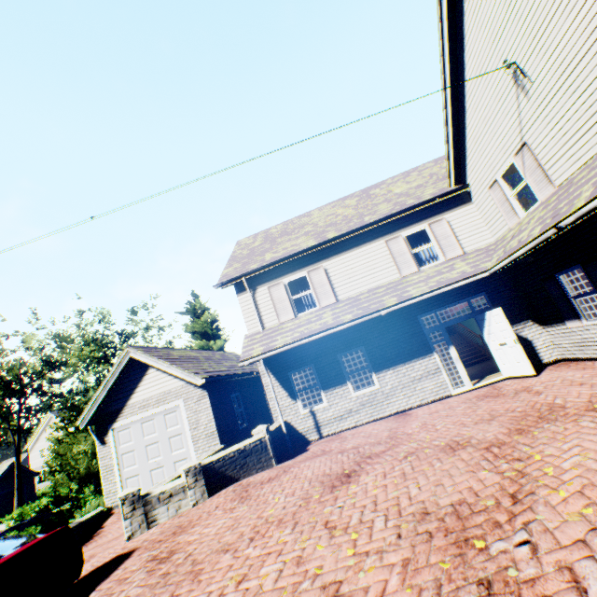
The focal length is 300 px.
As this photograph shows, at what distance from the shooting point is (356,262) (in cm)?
1189

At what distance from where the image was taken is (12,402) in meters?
30.2

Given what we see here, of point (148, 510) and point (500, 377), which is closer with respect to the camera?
point (148, 510)

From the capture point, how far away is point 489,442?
521 cm

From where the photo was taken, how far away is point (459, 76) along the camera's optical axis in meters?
9.58

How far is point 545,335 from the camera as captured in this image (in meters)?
10.2

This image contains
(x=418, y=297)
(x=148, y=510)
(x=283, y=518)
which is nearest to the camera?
(x=283, y=518)

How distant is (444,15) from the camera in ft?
28.3

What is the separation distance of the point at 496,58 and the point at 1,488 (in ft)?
171

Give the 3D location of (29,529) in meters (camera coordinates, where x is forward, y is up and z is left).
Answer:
(11.68, -9.03, 10.53)

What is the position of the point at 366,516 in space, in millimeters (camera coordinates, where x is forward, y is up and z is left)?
(3963, -2892, -898)

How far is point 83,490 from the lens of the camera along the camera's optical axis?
99.9ft

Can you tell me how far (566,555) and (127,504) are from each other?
7.73m

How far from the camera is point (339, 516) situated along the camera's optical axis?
166 inches

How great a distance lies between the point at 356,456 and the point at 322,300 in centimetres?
597

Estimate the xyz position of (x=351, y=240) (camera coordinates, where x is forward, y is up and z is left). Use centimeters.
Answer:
(1212, 237, -214)

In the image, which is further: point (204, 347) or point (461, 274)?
point (204, 347)

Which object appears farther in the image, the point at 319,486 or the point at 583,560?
the point at 319,486

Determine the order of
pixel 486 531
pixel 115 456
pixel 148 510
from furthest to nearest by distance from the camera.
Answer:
pixel 115 456, pixel 148 510, pixel 486 531

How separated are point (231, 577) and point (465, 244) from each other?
462 inches

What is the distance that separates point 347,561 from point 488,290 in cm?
1036

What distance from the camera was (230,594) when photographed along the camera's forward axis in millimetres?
3365

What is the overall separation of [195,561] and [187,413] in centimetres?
809
